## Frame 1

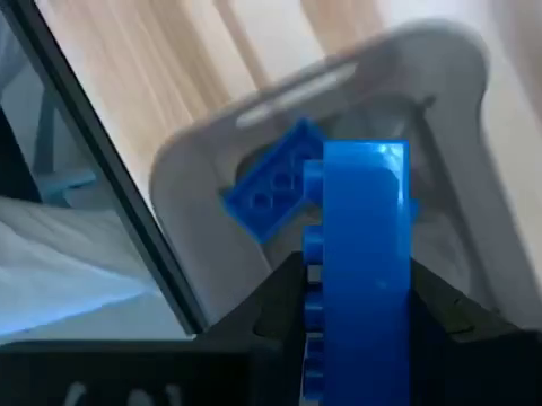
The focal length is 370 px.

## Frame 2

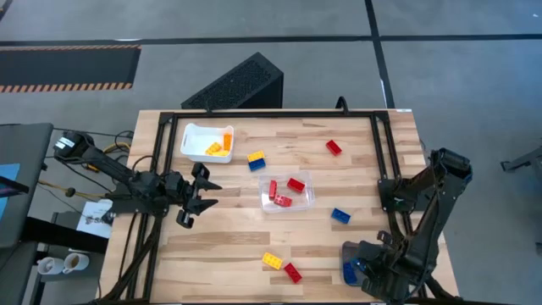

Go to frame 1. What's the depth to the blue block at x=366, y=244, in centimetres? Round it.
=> about 8 cm
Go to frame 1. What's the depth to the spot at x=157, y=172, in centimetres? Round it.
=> about 24 cm
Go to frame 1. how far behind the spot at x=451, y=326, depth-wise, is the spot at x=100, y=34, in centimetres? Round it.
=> about 17 cm
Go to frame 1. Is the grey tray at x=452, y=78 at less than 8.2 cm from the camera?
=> no
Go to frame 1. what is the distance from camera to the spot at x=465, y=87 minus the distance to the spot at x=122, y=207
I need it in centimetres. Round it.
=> about -5 cm
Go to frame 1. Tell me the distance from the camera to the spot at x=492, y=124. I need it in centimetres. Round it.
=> about 19 cm
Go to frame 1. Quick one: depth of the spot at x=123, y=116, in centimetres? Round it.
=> about 24 cm
